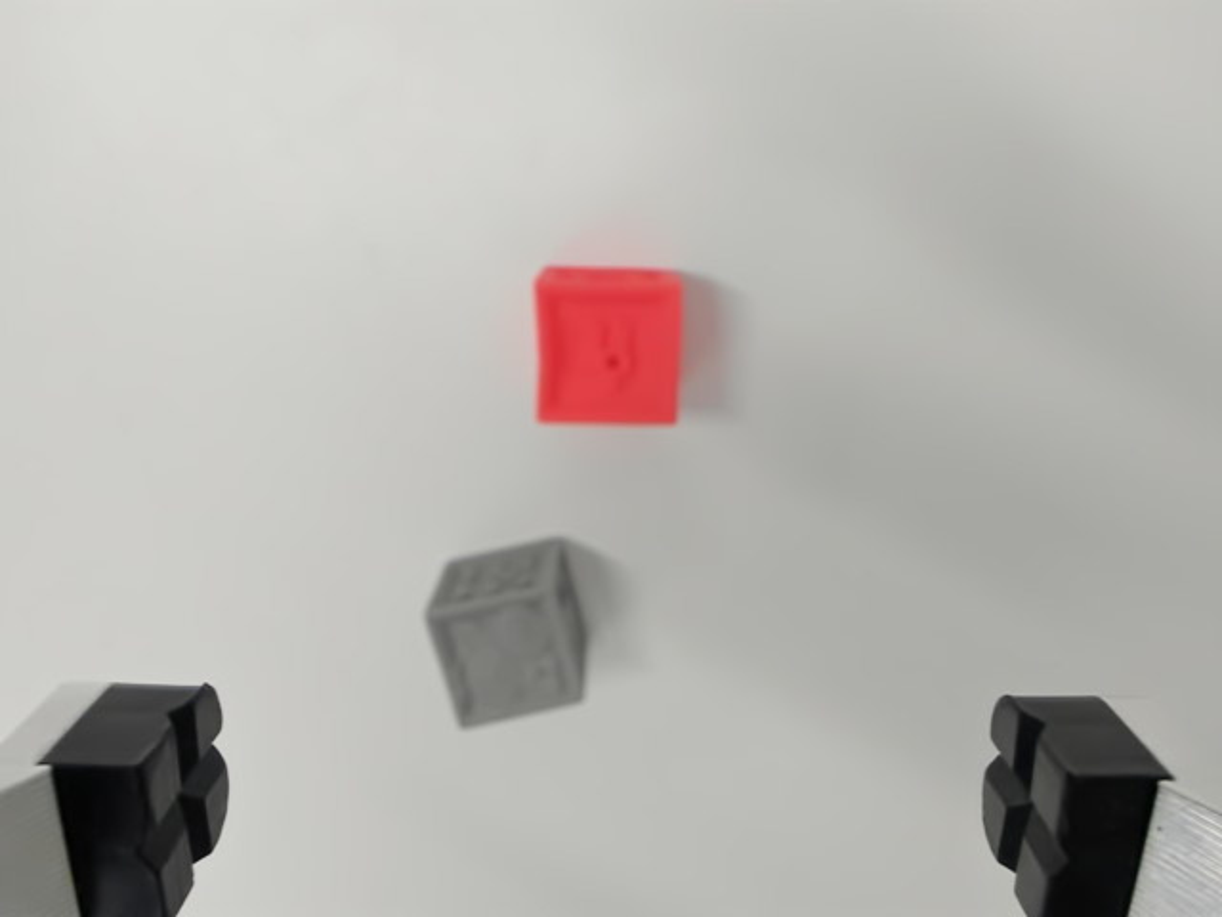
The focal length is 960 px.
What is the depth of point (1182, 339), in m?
0.410
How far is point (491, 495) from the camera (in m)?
0.427
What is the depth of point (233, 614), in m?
0.442
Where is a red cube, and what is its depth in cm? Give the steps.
Position in the image: (608, 319)
Edges: (539, 345), (680, 345)
Span in pixels = 680 − 539 = 141 px
Real span ≈ 5.2 cm
Depth = focal length × real span ÷ span in pixels = 960 × 5.2 ÷ 141 = 35.4 cm
